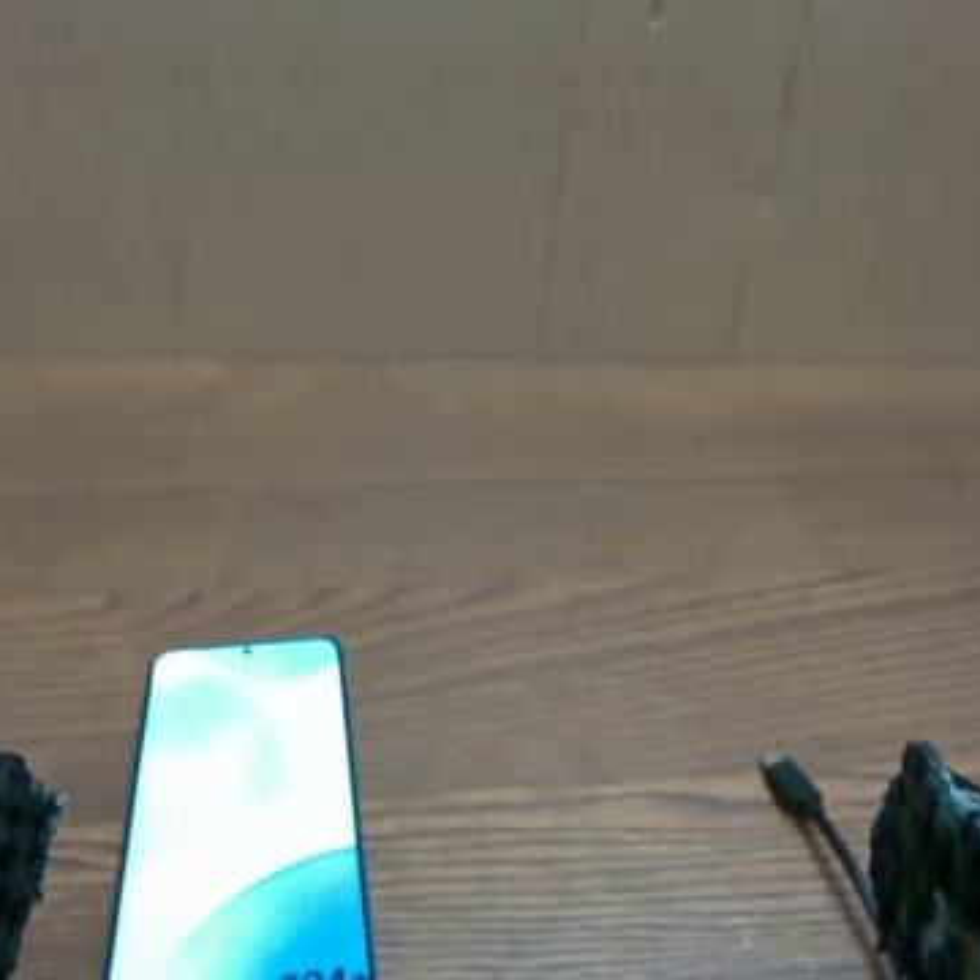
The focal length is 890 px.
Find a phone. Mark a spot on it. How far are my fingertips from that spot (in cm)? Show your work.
Where the fingertips would meet: pixel (463, 805), depth ≈ 9.5 cm
Phone: pixel (243, 883), depth ≈ 27.1 cm
Ahead = object depth - fingertip depth = 27.1 - 9.5 = 17.6 cm
Right of the fingertips ≈ -7.0 cm
Down from the fingertips ≈ 8.7 cm
Total distance = √(ahead² + right² + down²) = √(17.6² + (-7.0)² + 8.7²) = 20.8 cm
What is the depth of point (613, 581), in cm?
42.7
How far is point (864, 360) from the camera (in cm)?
68.5
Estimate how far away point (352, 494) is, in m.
0.477
